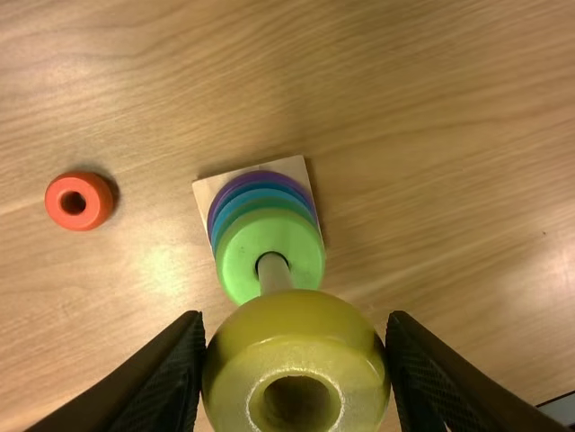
What is the direct line distance between the peg at pixel (276, 276) and the surface at (489, 48) (centimeters)? Just the number.
26.7
What's the depth to the surface at (251, 157) (centimeters)? Just the number.
27.3
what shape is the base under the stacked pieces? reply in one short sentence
the base looks square.
depth from camera for the surface at (381, 29)
Report lengths in centimeters. Just the number.
26.7
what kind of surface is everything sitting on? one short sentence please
the things are on a wood-grain surface.
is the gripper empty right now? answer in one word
no
